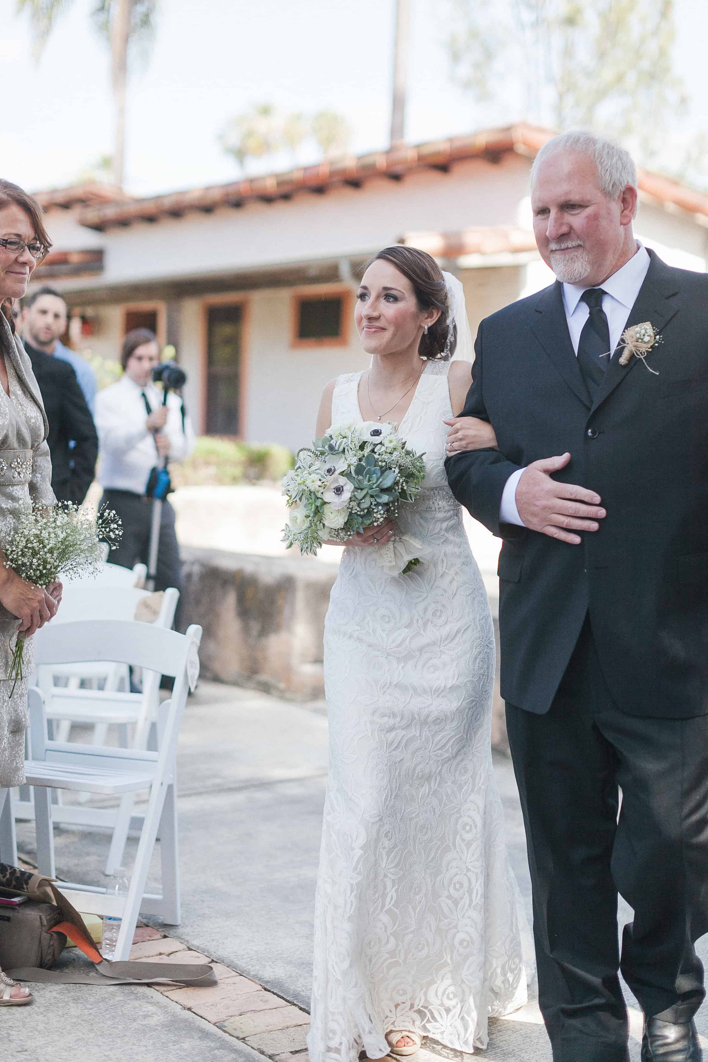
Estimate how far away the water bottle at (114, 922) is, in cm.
362.5
